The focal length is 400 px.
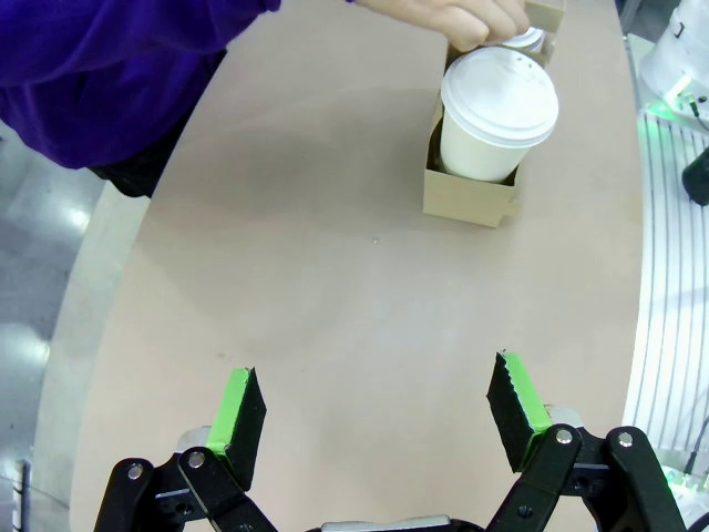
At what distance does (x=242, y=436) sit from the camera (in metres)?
0.108

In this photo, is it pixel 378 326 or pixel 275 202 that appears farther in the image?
pixel 275 202

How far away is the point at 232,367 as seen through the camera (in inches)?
16.07

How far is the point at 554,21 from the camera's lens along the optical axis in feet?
0.826

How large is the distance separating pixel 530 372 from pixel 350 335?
18.4cm

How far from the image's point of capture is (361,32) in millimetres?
520

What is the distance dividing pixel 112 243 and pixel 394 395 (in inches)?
65.61

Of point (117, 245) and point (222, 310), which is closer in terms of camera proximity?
point (222, 310)

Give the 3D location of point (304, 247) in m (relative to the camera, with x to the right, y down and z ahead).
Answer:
(-0.054, -0.026, 0.434)

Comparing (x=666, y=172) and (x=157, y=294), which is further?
(x=666, y=172)

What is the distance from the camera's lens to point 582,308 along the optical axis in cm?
37.3

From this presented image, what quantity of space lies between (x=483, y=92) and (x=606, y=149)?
0.281 m

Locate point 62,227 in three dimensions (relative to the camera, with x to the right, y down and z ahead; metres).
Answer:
(-1.482, -0.224, 1.657)

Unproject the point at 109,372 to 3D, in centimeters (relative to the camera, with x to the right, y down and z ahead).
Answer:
(-30.5, 12.6, 42.5)

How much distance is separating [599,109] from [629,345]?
0.309 m

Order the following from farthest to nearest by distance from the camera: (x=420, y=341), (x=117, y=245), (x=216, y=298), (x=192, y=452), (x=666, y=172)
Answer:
(x=117, y=245) → (x=666, y=172) → (x=216, y=298) → (x=420, y=341) → (x=192, y=452)

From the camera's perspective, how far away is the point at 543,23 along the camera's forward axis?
0.257 metres

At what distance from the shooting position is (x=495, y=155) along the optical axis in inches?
11.01

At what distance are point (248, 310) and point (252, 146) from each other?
21.0 cm

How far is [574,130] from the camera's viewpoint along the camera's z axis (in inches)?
16.98

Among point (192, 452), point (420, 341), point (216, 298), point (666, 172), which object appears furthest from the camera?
point (666, 172)

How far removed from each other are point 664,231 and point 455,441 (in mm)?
498

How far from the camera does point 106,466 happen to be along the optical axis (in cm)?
39.2
